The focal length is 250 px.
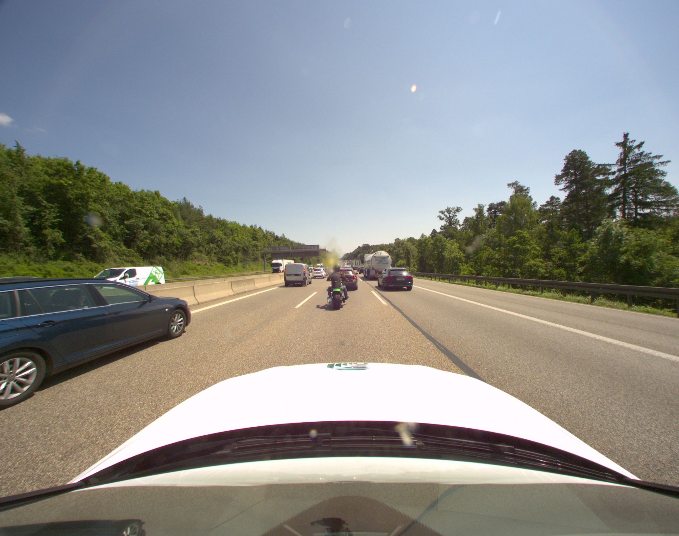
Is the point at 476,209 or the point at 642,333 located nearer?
the point at 642,333

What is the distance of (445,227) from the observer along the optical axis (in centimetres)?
7611

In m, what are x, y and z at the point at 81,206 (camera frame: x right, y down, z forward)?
(-33.22, -7.48, 32.09)

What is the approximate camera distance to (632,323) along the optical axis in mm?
6257

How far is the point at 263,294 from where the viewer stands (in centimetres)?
1515

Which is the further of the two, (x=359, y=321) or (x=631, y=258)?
(x=631, y=258)

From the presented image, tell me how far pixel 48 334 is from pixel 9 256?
40.0 m

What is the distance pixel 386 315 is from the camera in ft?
26.1

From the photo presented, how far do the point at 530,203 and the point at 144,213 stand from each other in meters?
70.3

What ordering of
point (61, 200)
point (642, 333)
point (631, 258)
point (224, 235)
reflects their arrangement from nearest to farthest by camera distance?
point (642, 333)
point (631, 258)
point (61, 200)
point (224, 235)

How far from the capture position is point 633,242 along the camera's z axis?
2899 centimetres

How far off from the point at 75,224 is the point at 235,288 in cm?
3466

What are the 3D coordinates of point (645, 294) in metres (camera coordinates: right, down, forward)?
(9.63, 0.88, 8.12)

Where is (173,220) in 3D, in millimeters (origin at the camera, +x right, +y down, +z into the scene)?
(-35920, -9511, 53465)

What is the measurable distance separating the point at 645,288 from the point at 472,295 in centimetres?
567

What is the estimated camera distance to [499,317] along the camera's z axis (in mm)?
7444

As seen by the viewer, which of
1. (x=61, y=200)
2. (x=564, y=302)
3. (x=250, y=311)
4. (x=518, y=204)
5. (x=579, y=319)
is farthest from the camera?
(x=518, y=204)

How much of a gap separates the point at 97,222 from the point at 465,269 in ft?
187

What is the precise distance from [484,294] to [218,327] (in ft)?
41.1

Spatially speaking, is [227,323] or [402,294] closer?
[227,323]

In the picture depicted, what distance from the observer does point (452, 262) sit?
45.2 m

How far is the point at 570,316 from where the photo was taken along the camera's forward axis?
7246 mm

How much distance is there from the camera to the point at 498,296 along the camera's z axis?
40.4 feet
